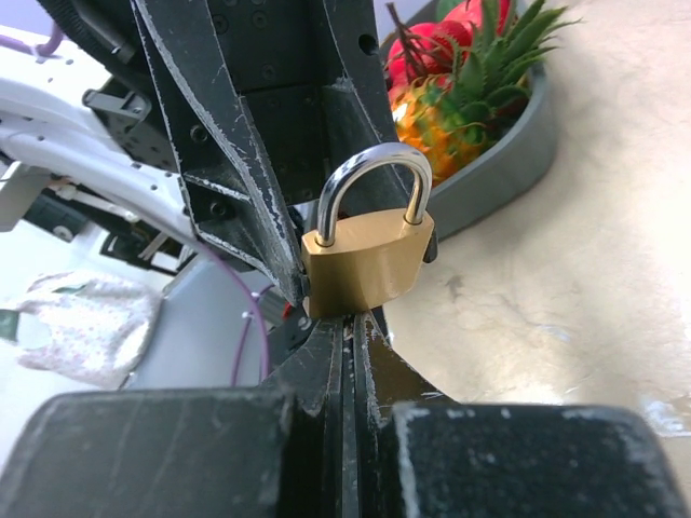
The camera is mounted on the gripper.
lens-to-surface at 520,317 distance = 0.279 m.
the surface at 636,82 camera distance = 0.309 m.
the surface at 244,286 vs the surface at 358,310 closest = The surface at 358,310.
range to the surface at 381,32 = 0.598 m.
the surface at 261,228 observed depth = 0.130 m.
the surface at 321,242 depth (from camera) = 0.110 m.
